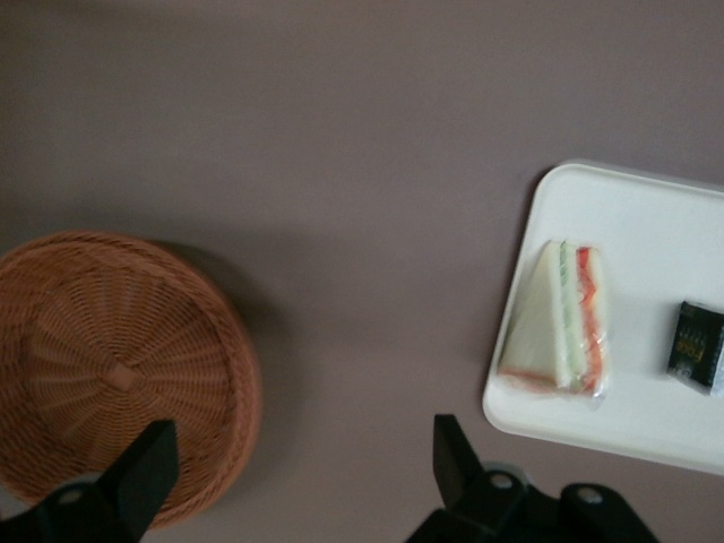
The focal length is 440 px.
| the surface at x=594, y=138 distance from lens | 398 mm. |
| camera range gap the surface at x=614, y=360 over the sandwich located at x=562, y=322 | 63 mm. |
| sensor-to-reddish-brown woven basket located at x=114, y=362 distance | 438 mm. |
